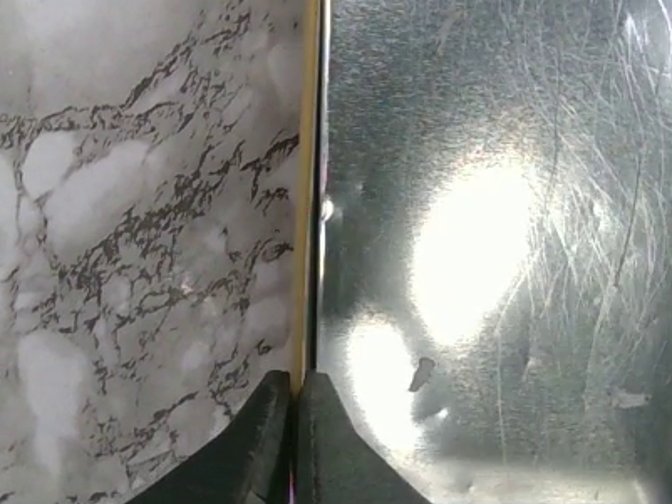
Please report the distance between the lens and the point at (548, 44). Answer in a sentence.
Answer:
The point at (548, 44) appears at a camera distance of 16.4 centimeters.
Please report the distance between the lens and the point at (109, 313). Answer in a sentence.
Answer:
The point at (109, 313) appears at a camera distance of 18.1 centimeters.
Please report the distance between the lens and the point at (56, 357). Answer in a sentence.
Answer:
The point at (56, 357) appears at a camera distance of 18.4 centimeters.
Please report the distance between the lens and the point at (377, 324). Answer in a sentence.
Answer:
The point at (377, 324) appears at a camera distance of 18.0 centimeters.
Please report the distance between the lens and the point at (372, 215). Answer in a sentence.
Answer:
The point at (372, 215) appears at a camera distance of 17.3 centimeters.
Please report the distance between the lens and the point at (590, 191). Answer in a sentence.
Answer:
The point at (590, 191) appears at a camera distance of 17.2 centimeters.
